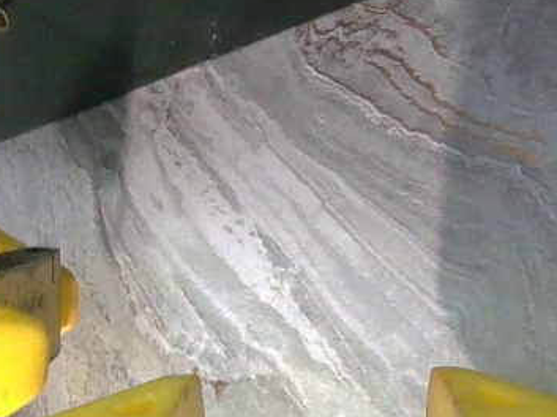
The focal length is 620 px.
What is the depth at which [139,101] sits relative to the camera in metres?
0.181

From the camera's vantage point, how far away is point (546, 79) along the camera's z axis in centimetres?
10.0

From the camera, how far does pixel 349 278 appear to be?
0.120 m

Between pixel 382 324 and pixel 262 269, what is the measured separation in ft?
0.107

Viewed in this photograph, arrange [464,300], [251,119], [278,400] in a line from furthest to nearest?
1. [251,119]
2. [278,400]
3. [464,300]

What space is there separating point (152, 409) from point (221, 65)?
0.100m

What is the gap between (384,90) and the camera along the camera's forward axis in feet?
0.401

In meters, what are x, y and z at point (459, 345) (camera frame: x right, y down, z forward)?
(0.030, 0.023, 0.103)

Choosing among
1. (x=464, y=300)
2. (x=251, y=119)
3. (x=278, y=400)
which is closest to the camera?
(x=464, y=300)

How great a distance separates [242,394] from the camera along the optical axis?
134 mm

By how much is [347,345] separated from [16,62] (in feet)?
0.380

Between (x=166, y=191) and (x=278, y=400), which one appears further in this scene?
(x=166, y=191)

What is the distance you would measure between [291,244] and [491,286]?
4.5 cm

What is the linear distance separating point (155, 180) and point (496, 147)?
96 millimetres

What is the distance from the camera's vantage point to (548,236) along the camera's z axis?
96 millimetres

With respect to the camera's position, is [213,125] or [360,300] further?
[213,125]

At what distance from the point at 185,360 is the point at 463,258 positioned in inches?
2.89

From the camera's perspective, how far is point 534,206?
9.8 centimetres

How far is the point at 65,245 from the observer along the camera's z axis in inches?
7.64

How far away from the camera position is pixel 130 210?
0.571 ft

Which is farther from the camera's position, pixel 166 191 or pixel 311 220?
pixel 166 191

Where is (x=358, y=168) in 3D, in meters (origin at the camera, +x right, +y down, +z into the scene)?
(0.016, -0.008, 0.123)

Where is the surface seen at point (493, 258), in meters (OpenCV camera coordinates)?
(0.036, 0.008, 0.101)
